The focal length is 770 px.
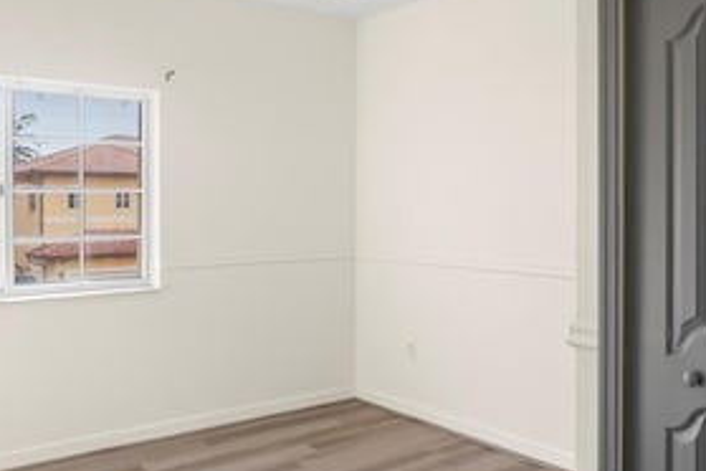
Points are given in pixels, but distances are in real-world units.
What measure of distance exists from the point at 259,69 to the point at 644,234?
3.60 metres

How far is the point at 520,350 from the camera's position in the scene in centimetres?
425

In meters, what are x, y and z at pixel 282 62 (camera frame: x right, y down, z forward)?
(-0.44, -1.15, 5.18)

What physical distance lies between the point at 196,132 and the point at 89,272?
100 centimetres

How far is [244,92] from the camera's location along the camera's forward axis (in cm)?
505

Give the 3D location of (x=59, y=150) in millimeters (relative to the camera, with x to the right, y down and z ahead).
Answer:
(-1583, -482, 4595)

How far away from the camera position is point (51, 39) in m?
4.42

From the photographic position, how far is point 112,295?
467 centimetres

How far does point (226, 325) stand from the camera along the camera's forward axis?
16.6 feet

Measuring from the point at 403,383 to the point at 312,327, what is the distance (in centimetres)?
74

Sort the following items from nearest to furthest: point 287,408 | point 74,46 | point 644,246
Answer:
point 644,246
point 74,46
point 287,408

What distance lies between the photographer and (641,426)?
197cm

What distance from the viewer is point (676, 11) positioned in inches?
71.4

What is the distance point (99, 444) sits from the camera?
15.2 ft

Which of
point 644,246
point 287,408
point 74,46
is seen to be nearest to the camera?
point 644,246

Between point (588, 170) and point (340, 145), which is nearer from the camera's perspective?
point (588, 170)

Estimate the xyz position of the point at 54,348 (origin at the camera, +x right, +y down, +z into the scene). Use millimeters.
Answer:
(-1557, 591, 4509)

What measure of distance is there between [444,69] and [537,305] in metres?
1.59

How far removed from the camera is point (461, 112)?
459 cm

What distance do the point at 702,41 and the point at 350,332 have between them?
13.3 feet

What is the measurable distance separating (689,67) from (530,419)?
2.79 m

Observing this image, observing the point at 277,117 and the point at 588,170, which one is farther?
the point at 277,117
